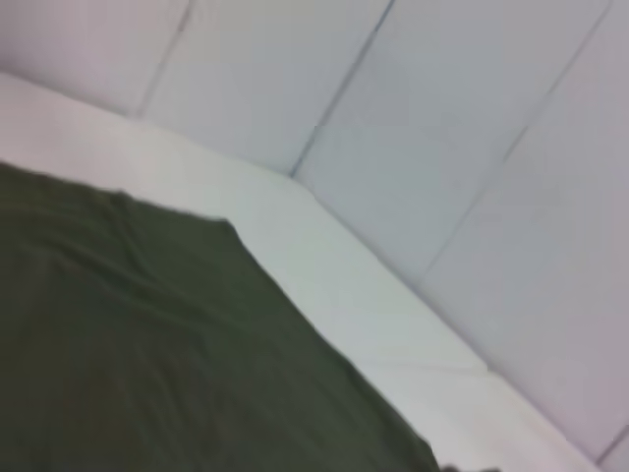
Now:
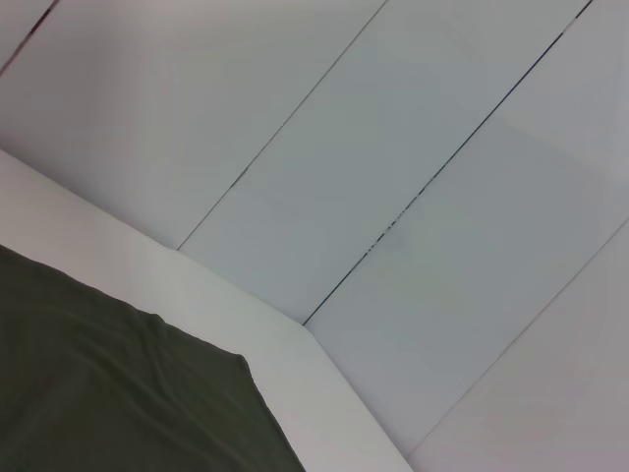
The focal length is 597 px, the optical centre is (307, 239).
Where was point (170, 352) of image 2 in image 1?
[144, 227]
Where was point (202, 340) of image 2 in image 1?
[180, 209]
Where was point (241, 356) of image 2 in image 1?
[225, 219]
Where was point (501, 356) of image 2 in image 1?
[497, 171]
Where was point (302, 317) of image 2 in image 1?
[287, 166]
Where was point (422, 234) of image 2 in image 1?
[400, 55]
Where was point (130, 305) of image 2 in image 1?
[89, 184]
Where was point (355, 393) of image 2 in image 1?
[352, 235]
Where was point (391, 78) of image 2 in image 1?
out of view
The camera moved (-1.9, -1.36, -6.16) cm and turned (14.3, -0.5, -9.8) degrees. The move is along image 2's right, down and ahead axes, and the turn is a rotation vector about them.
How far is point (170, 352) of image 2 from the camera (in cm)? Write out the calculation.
Same point in image 1: (144, 227)
Lens distortion: small
With the camera's turn undone = (144, 227) rotated by (-14.3, 0.5, 9.8) degrees = (138, 349)
Shift in x = 138 - 170 = -32 px
Pixels from centre = 138 - 307 = -169 px
Depth = (focal length * move right - pixels from centre * move ahead) / shift = (597 * (-1.9) - (-169) * (-6.16)) / (-32) = (-1134.3 - 1041.04) / (-32) = -2175.34 / (-32) = 68.0 cm
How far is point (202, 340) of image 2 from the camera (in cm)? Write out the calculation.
Same point in image 1: (180, 209)
Lens distortion: small
With the camera's turn undone = (180, 209) rotated by (-14.3, 0.5, 9.8) degrees = (178, 337)
Shift in x = 178 - 202 = -24 px
Pixels from centre = 178 - 307 = -129 px
Depth = (focal length * move right - pixels from centre * move ahead) / shift = (597 * (-1.9) - (-129) * (-6.16)) / (-24) = (-1134.3 - 794.64) / (-24) = -1928.94 / (-24) = 80.4 cm
